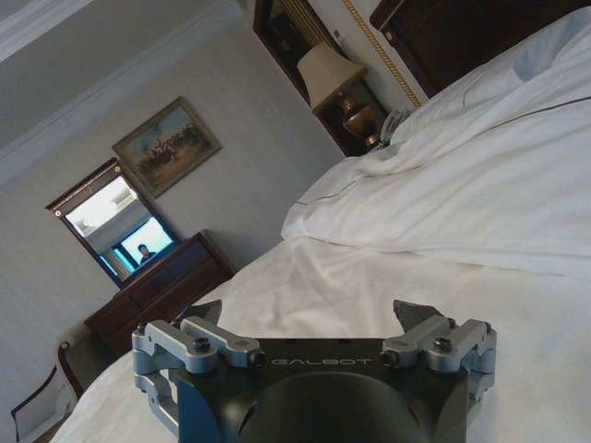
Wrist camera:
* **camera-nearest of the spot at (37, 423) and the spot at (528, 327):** spot at (528, 327)
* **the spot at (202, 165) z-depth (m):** 3.4
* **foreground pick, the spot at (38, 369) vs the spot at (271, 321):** spot at (271, 321)
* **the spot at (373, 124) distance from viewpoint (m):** 2.3
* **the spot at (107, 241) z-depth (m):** 3.3
